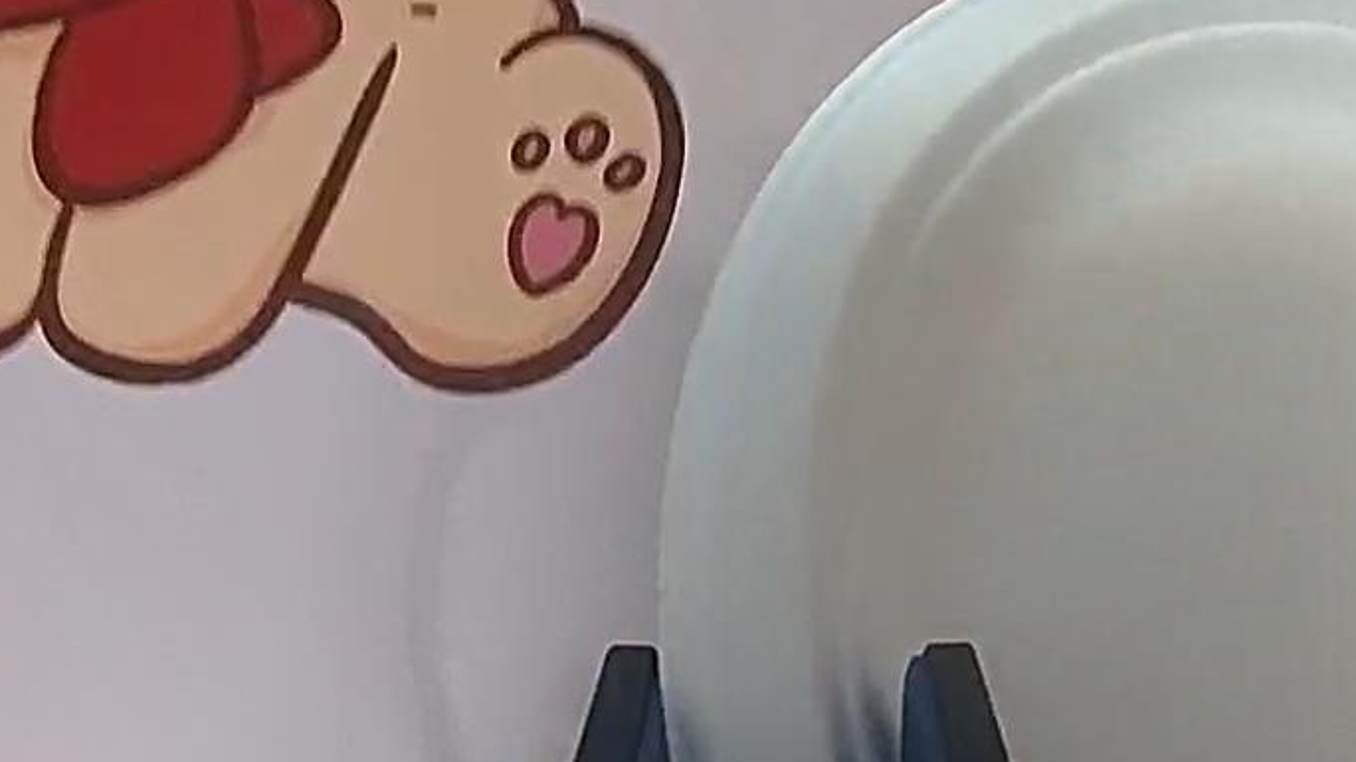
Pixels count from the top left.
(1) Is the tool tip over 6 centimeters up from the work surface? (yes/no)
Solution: no
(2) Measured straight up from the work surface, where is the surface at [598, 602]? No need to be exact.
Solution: 0 centimeters
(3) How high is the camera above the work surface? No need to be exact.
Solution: 17 centimeters
